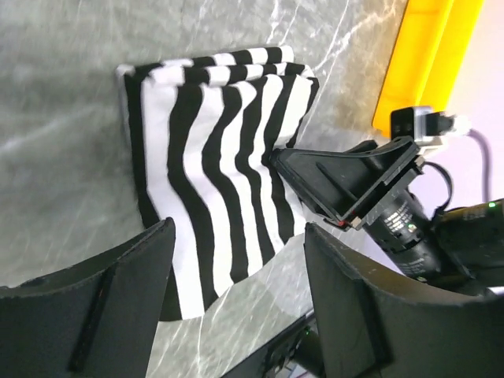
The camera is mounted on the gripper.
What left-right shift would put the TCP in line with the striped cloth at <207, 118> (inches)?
left by 1.0

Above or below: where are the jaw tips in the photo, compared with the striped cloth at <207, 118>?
below

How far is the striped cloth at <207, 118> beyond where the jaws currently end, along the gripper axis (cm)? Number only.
9.2

